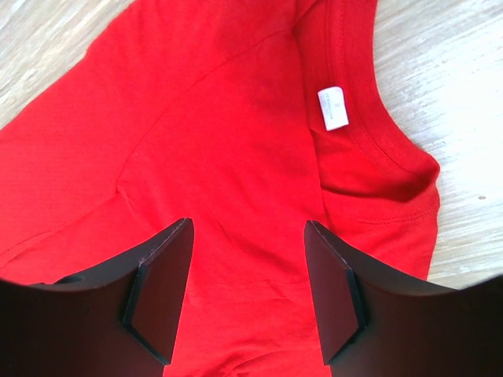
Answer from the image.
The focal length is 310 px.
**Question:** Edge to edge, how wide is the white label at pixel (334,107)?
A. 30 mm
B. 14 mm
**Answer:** B. 14 mm

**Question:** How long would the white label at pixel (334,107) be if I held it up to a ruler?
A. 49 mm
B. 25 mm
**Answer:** B. 25 mm

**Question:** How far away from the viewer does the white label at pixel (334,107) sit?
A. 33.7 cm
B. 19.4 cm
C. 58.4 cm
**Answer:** B. 19.4 cm

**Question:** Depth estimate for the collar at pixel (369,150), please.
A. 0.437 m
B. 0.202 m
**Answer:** B. 0.202 m

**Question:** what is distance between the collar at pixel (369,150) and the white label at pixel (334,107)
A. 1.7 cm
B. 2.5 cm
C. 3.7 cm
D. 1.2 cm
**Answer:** C. 3.7 cm

